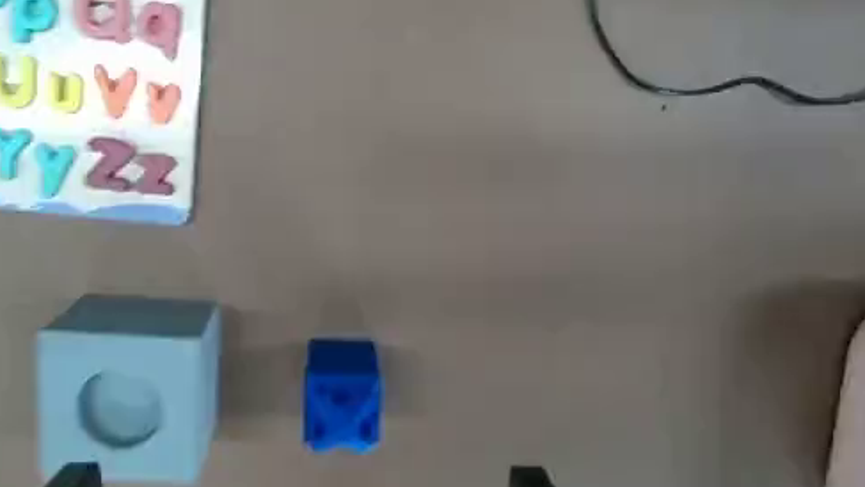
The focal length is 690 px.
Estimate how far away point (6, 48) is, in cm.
42.0
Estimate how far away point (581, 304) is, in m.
0.47
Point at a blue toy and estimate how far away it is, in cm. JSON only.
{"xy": [343, 393], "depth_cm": 40.3}
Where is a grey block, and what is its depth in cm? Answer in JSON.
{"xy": [128, 390], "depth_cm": 40.0}
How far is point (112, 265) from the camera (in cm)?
45.4
